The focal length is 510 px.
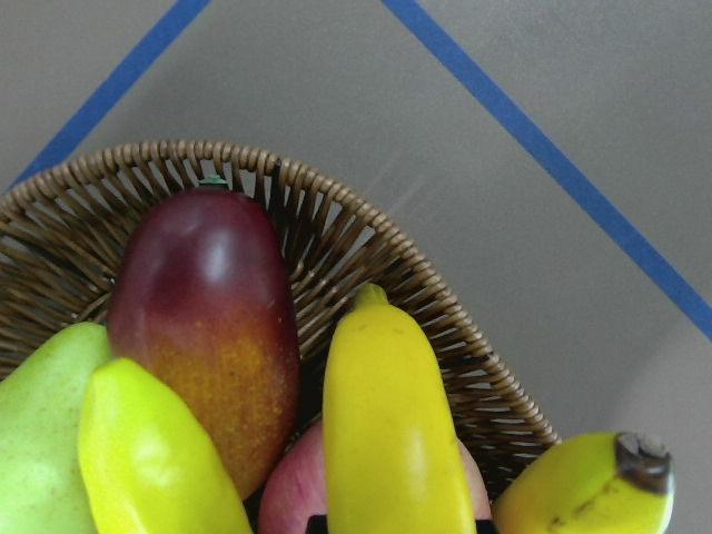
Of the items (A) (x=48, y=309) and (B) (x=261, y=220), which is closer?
(B) (x=261, y=220)

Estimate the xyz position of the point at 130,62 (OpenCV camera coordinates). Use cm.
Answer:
(-9.7, -8.7, 22.0)

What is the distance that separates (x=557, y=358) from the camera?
0.234 metres

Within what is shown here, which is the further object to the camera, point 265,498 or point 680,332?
point 680,332

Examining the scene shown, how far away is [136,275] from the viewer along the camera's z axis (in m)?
0.163

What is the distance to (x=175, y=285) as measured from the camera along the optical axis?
0.157 metres

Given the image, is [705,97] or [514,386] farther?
[705,97]

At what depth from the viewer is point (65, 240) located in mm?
199

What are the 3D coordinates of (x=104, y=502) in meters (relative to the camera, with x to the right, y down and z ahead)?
(-0.062, 0.058, 0.125)

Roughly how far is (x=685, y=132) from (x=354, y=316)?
174 millimetres

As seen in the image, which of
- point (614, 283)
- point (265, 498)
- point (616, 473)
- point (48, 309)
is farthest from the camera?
point (614, 283)

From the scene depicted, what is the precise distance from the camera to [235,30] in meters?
0.218

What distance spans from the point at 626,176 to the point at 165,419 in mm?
207

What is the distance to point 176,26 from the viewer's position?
218mm

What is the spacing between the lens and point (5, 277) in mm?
197

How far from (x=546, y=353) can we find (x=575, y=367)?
0.015 meters

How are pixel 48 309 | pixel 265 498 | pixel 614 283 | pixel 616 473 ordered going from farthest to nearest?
pixel 614 283 > pixel 48 309 > pixel 265 498 > pixel 616 473

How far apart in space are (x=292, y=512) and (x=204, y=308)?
0.219 feet

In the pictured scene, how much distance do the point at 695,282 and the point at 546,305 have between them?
0.067m

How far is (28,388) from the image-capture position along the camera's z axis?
0.168m

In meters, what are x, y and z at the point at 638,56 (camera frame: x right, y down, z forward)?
(0.120, -0.089, 0.219)

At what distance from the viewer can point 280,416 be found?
6.68 inches

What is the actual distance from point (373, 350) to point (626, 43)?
0.179 meters
